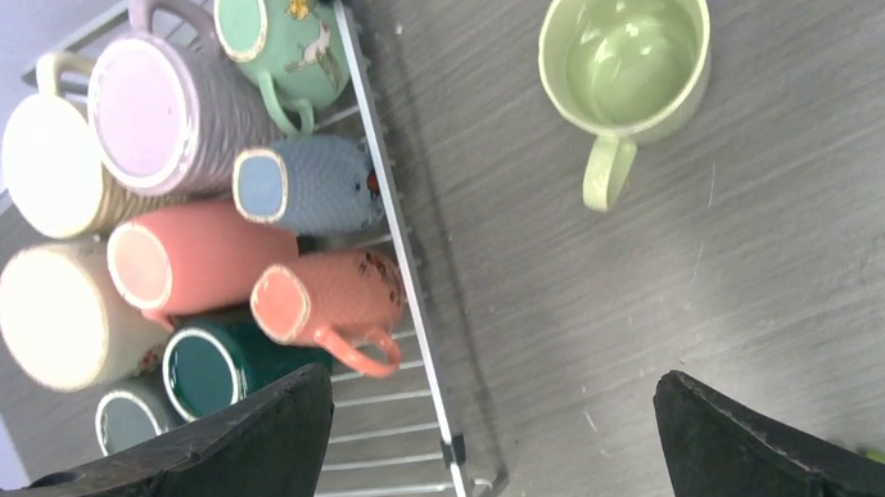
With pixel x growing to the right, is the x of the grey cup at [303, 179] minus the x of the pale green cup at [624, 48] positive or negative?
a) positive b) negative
b)
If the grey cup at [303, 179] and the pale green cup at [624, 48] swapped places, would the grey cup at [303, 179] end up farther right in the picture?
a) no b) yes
b)
